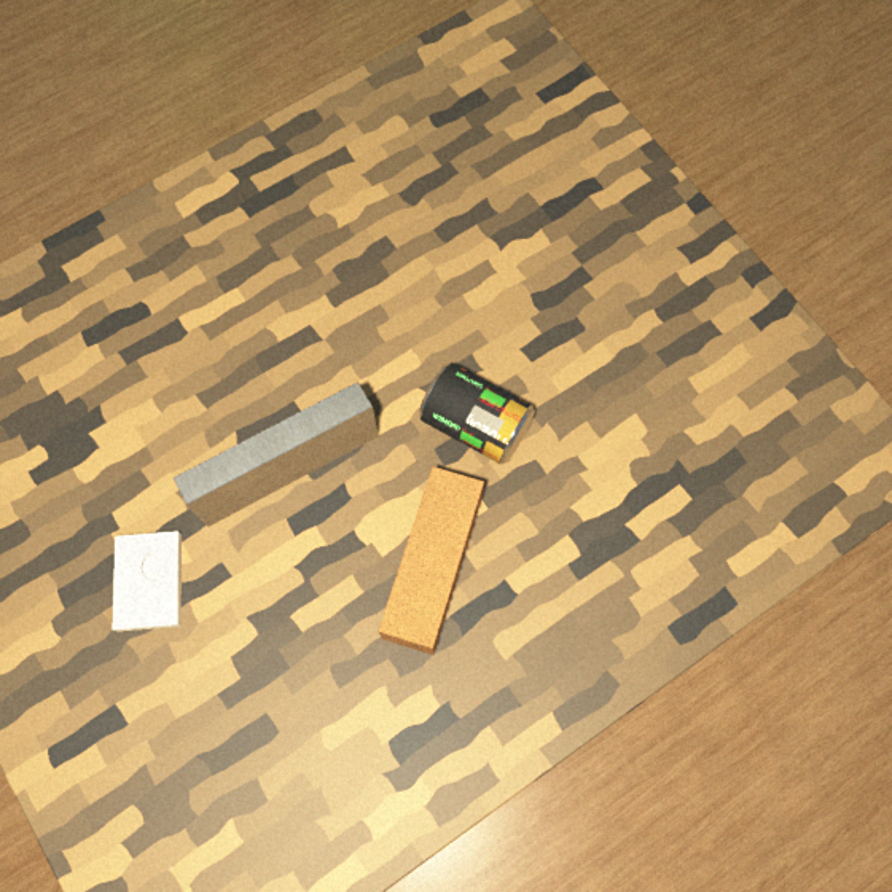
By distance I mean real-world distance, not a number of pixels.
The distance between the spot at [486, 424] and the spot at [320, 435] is 176 mm.
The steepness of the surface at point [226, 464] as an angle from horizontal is 0°.
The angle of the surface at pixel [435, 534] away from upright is 90°.
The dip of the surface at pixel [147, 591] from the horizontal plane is 0°.
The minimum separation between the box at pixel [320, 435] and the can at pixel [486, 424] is 49 mm.
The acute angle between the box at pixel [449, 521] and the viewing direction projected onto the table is 17°.
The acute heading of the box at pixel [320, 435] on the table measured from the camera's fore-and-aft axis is 60°.
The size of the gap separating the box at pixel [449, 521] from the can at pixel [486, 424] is 34 mm.
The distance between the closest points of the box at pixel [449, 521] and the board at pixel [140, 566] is 216 mm.
